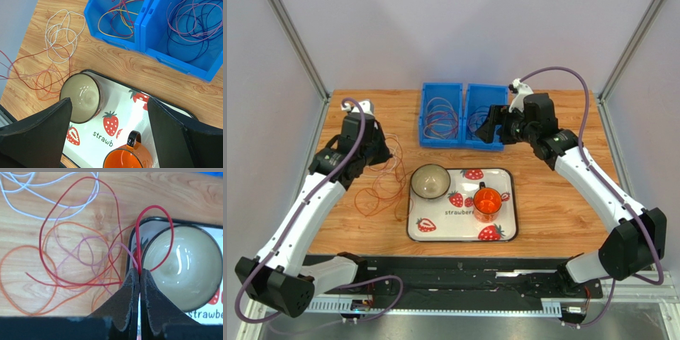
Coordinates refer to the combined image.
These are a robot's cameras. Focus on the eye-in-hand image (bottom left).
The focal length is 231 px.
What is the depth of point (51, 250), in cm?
35.7
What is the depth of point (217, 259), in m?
0.353
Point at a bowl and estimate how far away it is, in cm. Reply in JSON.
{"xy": [185, 268], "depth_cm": 39.1}
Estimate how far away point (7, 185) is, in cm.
33.9
